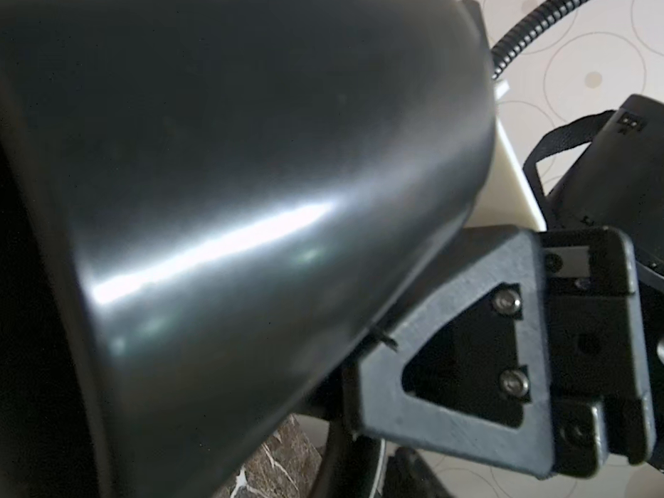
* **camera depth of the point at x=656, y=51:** 0.60 meters
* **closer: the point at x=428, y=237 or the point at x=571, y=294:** The point at x=428, y=237
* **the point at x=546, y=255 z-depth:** 0.17 meters
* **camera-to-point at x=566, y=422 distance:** 0.16 meters
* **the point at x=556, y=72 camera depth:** 0.62 meters
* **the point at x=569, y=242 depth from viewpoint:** 0.17 meters
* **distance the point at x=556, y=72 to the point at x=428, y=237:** 0.62 meters
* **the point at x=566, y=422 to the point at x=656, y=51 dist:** 0.59 meters
